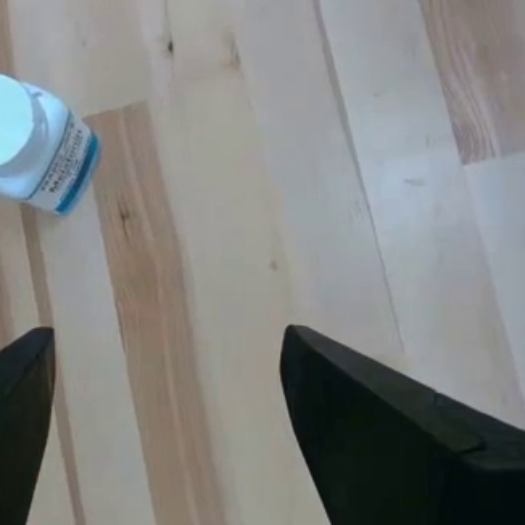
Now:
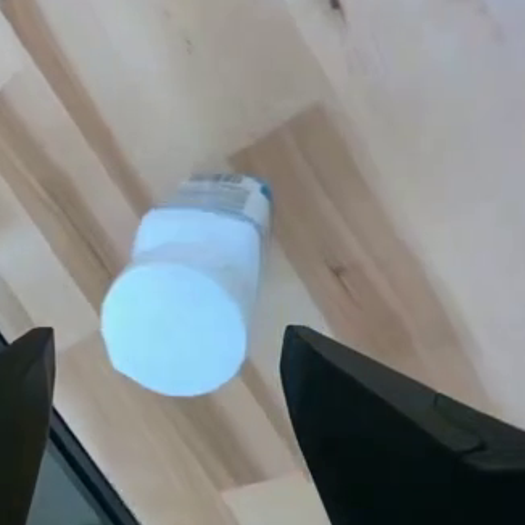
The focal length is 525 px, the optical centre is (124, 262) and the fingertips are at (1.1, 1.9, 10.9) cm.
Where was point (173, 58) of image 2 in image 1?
[72, 49]
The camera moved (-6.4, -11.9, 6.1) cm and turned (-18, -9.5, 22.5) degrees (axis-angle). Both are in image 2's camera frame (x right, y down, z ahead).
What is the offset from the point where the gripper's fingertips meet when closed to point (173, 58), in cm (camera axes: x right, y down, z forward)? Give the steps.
Match in image 1: (72, 49)
Lens distortion: small
With the camera's turn undone = (72, 49) rotated by (18, 9.5, -22.5) degrees = (29, -140)
Disparity in y = -140 - 58 = -198 px
Pixels from centre = -140 - 262 = -402 px
Depth = (focal length * move down - pixels from centre * move ahead) / disparity = (525 * (-11.9) - (-402) * 6.1) / (-198) = (-6247.5 - (-2452.2)) / (-198) = -3795.3 / (-198) = 19.2 cm
Right of the camera = (x - centre x) * depth / focal length = (173 - 124) * 19.2 / 525 = 1.8 cm
Down from the camera = (y - centre y) * depth / focal length = (58 - 262) * 19.2 / 525 = -7.5 cm
From the fingertips = (right, down, depth) - fingertips = (1.8, -7.5, 19.2) - (1.1, 1.9, 10.9) = (0.7, -9.4, 8.3) cm
Between the fingers? no
